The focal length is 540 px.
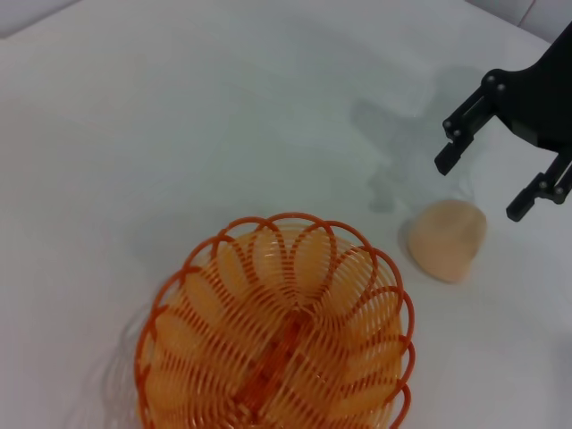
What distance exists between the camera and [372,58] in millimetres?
596

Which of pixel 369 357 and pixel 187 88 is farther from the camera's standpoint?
pixel 187 88

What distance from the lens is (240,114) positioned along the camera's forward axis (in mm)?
467

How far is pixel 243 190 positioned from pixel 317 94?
162 millimetres

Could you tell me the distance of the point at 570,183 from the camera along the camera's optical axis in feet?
1.032

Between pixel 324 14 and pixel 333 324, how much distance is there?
423 millimetres

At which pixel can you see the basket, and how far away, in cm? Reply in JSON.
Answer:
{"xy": [357, 295], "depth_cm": 34.5}

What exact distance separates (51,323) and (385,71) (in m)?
0.428

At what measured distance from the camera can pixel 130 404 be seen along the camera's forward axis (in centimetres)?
28.6

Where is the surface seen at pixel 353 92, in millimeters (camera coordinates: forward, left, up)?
(540, -73, 123)

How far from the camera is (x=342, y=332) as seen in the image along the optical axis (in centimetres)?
33.1

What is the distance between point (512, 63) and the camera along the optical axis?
688 millimetres

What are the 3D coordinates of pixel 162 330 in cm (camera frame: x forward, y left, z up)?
(28.4, 6.1, -5.9)

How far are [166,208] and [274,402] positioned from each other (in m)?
0.153

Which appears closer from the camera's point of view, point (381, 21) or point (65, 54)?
point (65, 54)

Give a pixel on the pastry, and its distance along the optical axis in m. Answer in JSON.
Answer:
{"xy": [446, 239], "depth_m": 0.398}

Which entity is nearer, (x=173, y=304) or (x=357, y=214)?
(x=173, y=304)

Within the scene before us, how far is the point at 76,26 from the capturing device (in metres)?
0.482

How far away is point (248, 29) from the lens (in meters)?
0.561
